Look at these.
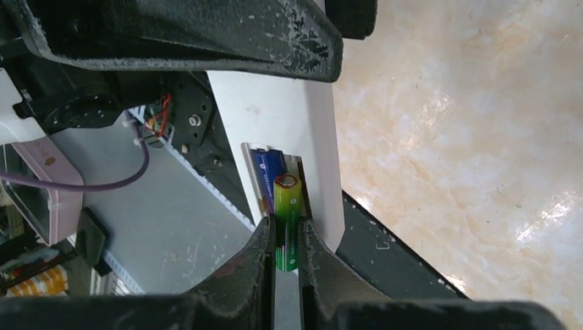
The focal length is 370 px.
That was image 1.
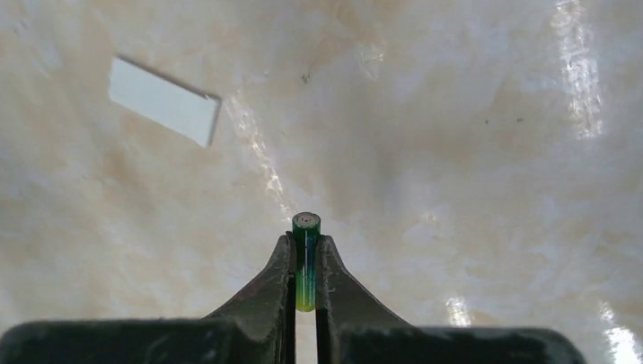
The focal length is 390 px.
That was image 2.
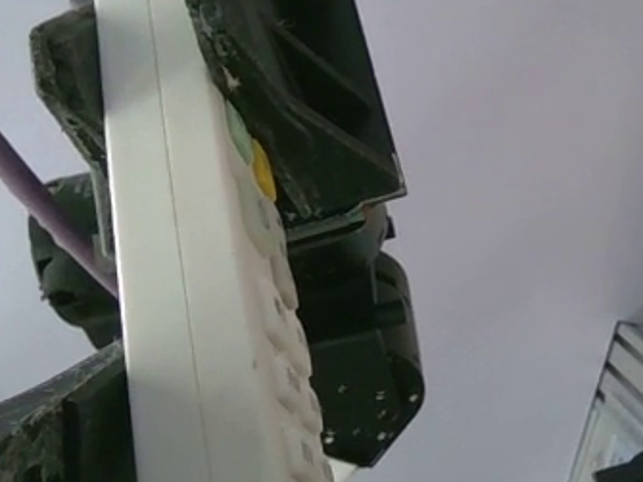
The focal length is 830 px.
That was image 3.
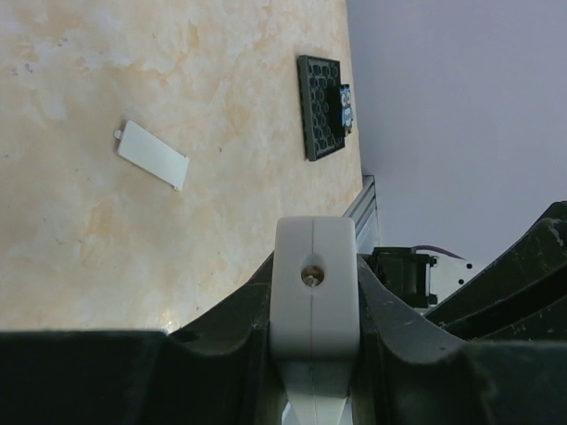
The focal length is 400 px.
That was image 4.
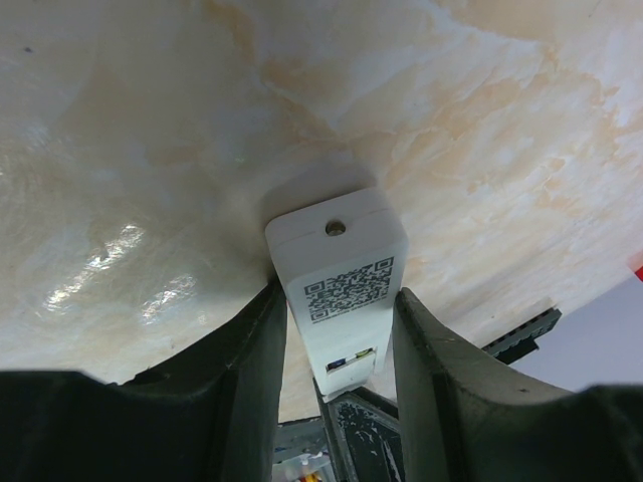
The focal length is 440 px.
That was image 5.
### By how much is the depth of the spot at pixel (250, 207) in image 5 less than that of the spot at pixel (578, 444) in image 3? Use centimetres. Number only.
69.2

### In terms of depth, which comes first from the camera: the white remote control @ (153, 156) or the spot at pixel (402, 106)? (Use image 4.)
white remote control @ (153, 156)

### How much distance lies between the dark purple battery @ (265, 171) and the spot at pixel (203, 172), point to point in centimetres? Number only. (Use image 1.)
32.8

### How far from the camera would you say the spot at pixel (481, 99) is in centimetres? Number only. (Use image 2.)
16.1

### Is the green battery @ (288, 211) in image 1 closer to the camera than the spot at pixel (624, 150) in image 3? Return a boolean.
true

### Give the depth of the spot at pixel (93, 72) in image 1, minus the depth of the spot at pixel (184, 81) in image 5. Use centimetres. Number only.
26.8

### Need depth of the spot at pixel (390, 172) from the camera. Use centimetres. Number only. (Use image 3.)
19.6

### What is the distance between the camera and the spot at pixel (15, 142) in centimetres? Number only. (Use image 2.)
24.4

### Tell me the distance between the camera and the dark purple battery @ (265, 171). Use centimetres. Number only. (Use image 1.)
13.5

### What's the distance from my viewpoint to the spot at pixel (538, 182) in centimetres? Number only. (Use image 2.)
16.6

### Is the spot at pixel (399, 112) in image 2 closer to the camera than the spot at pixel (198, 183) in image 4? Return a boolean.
true

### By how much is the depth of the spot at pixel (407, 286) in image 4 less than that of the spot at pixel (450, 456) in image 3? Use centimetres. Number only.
31.0

